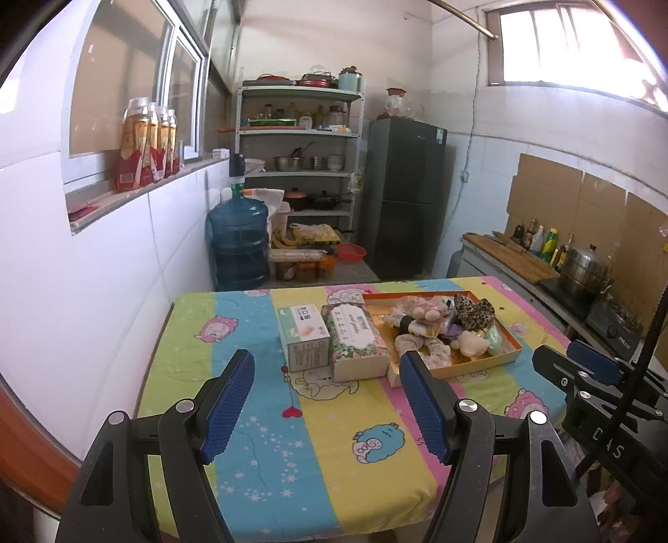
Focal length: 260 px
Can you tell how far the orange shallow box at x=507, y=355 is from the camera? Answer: 0.398 metres.
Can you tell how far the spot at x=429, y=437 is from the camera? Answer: 0.076 metres.
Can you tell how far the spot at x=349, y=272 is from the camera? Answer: 1.343 metres.
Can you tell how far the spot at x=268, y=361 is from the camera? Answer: 0.412 metres.
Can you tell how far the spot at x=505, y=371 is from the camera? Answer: 0.396 metres.
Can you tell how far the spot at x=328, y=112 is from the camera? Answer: 1.963 metres.
